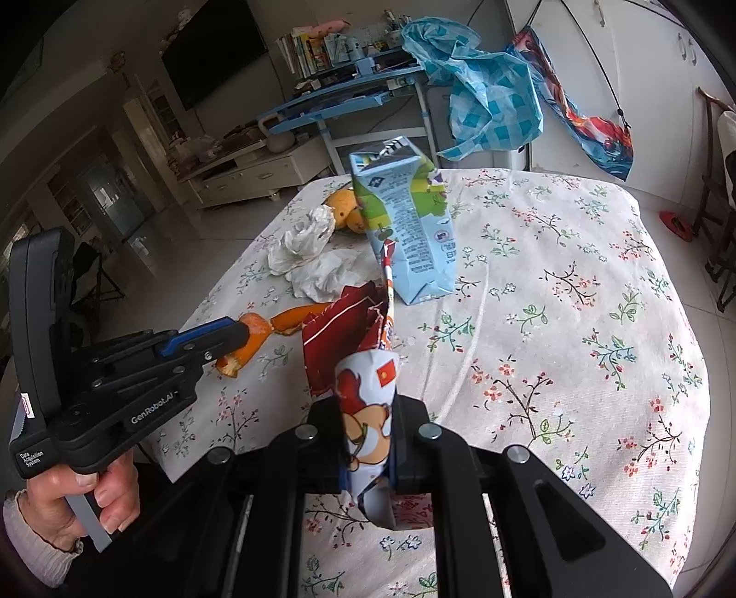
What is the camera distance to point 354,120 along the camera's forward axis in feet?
4.343

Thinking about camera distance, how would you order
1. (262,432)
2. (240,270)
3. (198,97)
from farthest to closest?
1. (198,97)
2. (240,270)
3. (262,432)

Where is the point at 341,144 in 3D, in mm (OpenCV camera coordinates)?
(-146, -910, 1377)

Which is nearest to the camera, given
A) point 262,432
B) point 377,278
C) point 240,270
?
point 262,432

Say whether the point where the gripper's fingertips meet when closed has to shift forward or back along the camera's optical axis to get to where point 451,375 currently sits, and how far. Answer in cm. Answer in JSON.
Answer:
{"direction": "forward", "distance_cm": 5.4}

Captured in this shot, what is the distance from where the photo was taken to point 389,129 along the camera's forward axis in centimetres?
127.6

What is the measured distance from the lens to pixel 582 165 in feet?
2.620

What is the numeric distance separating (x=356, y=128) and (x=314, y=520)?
1670mm

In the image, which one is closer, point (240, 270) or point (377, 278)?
point (377, 278)

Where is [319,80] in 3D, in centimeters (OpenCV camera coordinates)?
(-26.0, -121.7, 112.6)

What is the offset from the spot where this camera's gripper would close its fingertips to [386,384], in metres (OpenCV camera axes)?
(0.004, -0.013, -0.045)

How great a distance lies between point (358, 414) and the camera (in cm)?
7.9

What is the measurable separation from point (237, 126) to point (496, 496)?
2217mm

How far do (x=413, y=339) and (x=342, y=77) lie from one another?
1.558 meters

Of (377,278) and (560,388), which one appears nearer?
(560,388)

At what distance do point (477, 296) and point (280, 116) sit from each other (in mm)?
1325

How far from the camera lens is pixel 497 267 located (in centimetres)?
23.3

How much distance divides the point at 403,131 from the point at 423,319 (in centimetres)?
128.7

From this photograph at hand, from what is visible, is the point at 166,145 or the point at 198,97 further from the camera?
the point at 166,145

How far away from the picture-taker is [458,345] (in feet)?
0.644

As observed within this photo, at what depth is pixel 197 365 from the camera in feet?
0.425

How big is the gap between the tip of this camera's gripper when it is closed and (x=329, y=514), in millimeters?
94

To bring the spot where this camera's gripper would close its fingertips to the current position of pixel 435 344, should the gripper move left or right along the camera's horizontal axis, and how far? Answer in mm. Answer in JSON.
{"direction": "right", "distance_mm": 49}

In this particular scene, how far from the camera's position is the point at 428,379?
18.6cm

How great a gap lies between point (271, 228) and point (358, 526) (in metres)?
0.402

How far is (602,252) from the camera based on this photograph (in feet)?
0.650

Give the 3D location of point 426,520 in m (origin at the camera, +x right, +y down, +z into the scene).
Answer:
(0.019, 0.069, 0.072)
